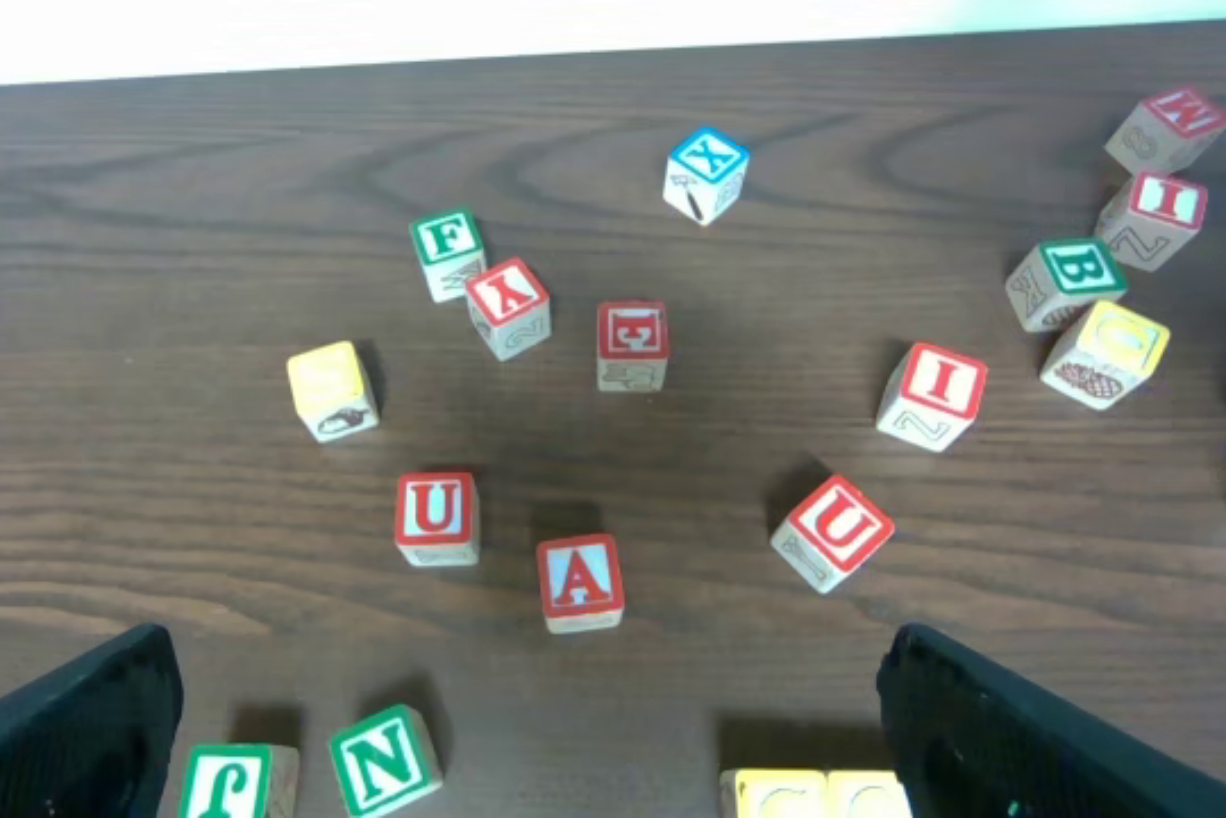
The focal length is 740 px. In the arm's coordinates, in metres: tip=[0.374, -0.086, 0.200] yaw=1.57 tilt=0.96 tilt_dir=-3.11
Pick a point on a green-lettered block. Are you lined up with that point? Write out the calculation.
Green-lettered block: pixel (384, 757)
Going straight down, the gripper lands at: (541, 766)
Gap right in the image ≈ -0.054 m
Gap up in the image ≈ 0.001 m
Image right, in the arm's axes = (cos(yaw), sin(yaw)) = (cos(1.57), sin(1.57)) = (0.001, 1.000)
Image up, in the arm's axes = (-sin(yaw), cos(yaw)) = (-1.000, 0.001)
Move = gap right × image right + gap up × image up = -0.054 × (0.001, 1.000) + 0.001 × (-1.000, 0.001) = (-0.001, -0.054) m
New position = tip + move = (0.374, -0.086) + (-0.001, -0.054) = (0.373, -0.140) m
Distance to move = √((-0.001)² + (-0.054)²) = 0.054 m
Lined up (within 0.02 m)? 0.054 ≥ 0.02, so no
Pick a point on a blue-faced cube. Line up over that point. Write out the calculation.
Blue-faced cube: pixel (707, 160)
Going straight down, the gripper lands at: (541, 766)
Gap right in the image ≈ 0.085 m
Gap up in the image ≈ 0.274 m
Image right, in the arm's axes = (cos(yaw), sin(yaw)) = (cos(1.57), sin(1.57)) = (0.001, 1.000)
Image up, in the arm's axes = (-sin(yaw), cos(yaw)) = (-1.000, 0.001)
Move = gap right × image right + gap up × image up = 0.085 × (0.001, 1.000) + 0.274 × (-1.000, 0.001) = (-0.274, 0.085) m
New position = tip + move = (0.374, -0.086) + (-0.274, 0.085) = (0.100, -0.001) m
Distance to move = √((-0.274)² + 0.085²) = 0.287 m
Lined up already (within 0.02 m)? 0.287 ≥ 0.02, so no
